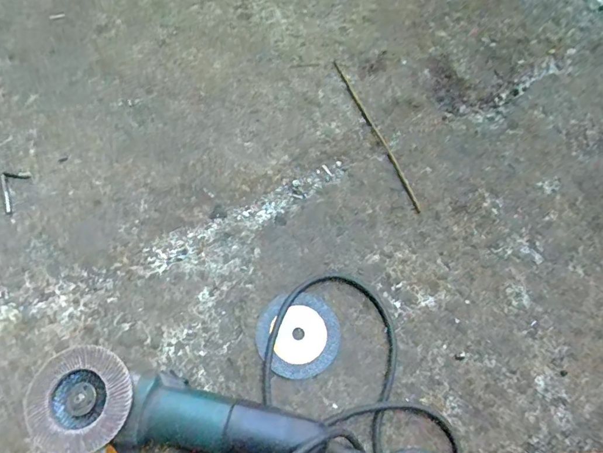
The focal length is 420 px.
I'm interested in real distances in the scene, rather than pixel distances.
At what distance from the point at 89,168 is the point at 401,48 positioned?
511 mm

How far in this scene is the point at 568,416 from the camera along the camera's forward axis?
1.634 feet

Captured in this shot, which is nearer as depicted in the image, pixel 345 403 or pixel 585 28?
pixel 345 403

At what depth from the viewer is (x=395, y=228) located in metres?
0.57

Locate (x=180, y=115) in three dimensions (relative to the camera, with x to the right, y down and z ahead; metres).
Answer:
(-0.179, -0.163, 0.618)

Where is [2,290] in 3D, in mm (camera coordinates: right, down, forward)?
(-377, 80, 525)

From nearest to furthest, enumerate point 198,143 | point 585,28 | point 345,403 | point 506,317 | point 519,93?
point 345,403, point 506,317, point 198,143, point 519,93, point 585,28

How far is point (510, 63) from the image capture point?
702 mm

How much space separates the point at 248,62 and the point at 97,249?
14.20 inches

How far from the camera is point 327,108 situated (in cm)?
64.1

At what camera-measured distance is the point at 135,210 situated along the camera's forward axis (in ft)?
1.87

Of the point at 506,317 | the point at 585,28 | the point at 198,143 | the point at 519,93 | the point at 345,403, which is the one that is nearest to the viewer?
the point at 345,403

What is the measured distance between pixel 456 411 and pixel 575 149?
0.44m

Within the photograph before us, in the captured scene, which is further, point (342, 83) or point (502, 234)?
point (342, 83)

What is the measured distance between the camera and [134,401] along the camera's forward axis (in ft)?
1.36

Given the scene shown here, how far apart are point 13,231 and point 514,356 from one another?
0.66 meters

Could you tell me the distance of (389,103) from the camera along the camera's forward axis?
25.51 inches

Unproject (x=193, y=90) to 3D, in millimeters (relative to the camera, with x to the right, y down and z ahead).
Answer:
(-165, -206, 634)

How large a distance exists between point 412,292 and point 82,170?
482mm

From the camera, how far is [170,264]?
54.8 centimetres

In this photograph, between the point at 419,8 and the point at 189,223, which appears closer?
the point at 189,223

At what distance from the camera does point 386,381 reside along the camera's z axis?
1.651 ft

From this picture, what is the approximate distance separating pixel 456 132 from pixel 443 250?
193 mm
